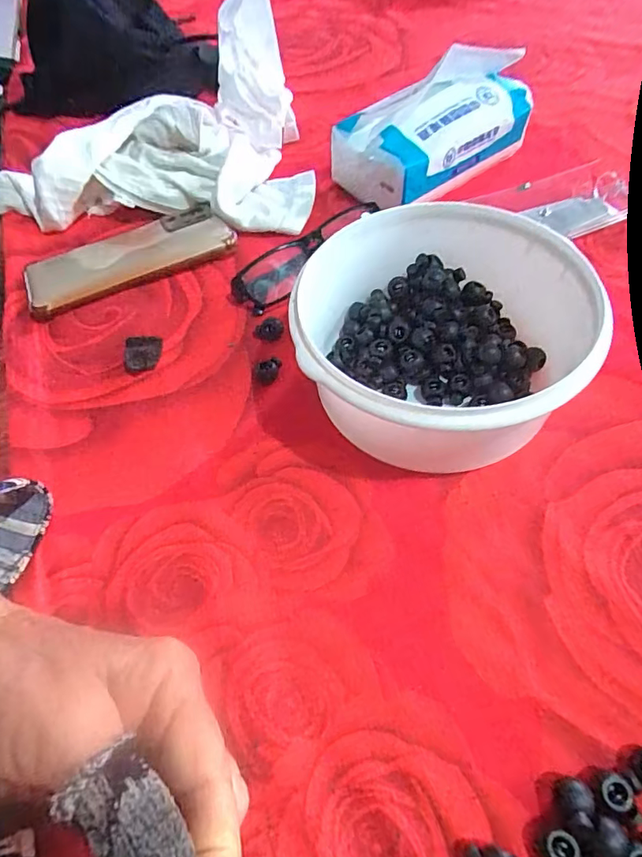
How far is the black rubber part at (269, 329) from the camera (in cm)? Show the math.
Opposite edges: (254, 329), (284, 329)
Real span across the view: about 2.1 cm
Apparent span = 284 - 254 = 30 px
Focal length: about 500 px
Depth = focal length * real span / apparent span = 500 * 2.1 / 30 = 35.0 cm
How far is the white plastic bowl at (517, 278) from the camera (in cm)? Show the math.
Opposite edges: (289, 333), (613, 333)
Real span across the view: about 18.9 cm
Apparent span = 613 - 289 = 324 px
Depth = focal length * real span / apparent span = 500 * 18.9 / 324 = 29.2 cm
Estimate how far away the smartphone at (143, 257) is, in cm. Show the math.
Opposite edges: (26, 295), (227, 225)
Real span across the view: about 17.4 cm
Apparent span = sqrt((227 - 26)^2 + (295 - 225)^2) = 213 px
Depth = focal length * real span / apparent span = 500 * 17.4 / 213 = 40.8 cm
